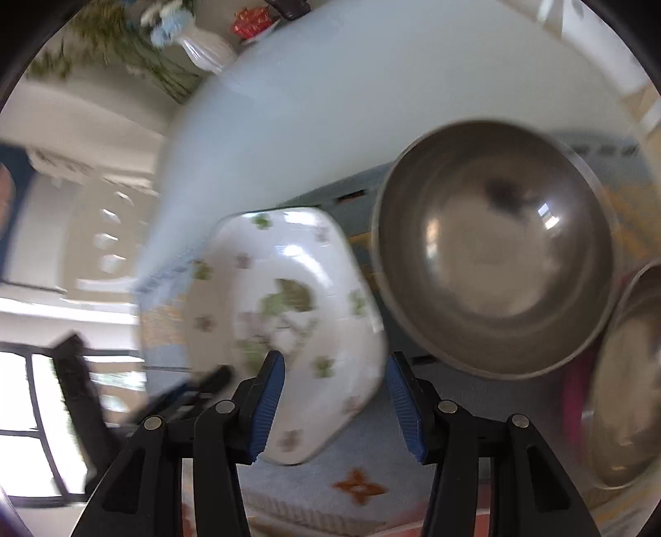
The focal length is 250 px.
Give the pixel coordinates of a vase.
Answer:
(206, 47)

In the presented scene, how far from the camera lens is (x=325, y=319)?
17.1cm

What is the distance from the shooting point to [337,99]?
0.668ft

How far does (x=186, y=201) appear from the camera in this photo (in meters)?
0.30

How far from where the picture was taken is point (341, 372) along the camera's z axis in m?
0.16

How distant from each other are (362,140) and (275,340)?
0.584 ft

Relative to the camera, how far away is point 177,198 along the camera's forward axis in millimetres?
314

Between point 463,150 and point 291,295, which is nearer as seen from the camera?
point 463,150

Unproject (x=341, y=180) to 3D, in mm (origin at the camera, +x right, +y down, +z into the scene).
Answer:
(6, -90, 190)

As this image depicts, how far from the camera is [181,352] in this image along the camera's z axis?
0.863 feet

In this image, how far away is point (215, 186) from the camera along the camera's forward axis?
268 mm

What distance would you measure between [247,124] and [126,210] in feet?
1.48

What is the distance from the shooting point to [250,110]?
0.875 ft

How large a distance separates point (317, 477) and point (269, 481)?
5.9 centimetres

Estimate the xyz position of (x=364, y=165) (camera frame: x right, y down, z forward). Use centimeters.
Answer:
(2.5, -10.0, 18.2)

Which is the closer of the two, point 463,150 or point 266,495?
point 463,150

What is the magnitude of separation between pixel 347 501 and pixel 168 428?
0.17 meters

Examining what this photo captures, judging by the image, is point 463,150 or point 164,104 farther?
point 164,104
